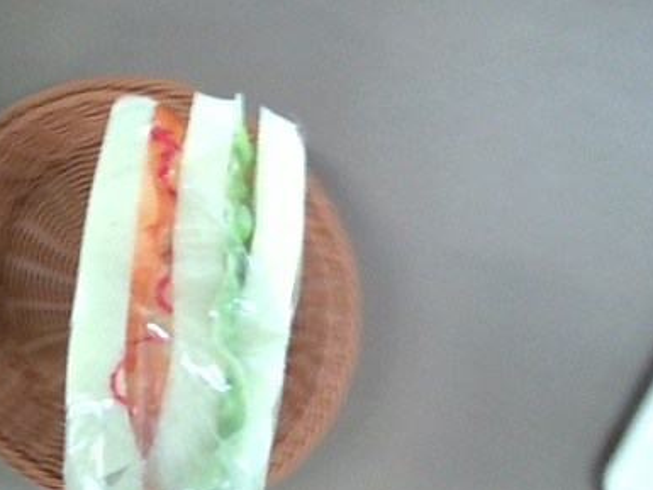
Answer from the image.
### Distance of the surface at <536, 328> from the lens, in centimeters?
45.9

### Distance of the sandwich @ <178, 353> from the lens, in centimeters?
11.4

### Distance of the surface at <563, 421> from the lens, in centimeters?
47.0

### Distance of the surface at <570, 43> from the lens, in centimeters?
42.5

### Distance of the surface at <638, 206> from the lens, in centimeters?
44.2

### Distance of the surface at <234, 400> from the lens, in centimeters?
11.3

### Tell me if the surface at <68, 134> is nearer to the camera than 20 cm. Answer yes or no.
no

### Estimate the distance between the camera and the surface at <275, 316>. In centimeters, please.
11.9

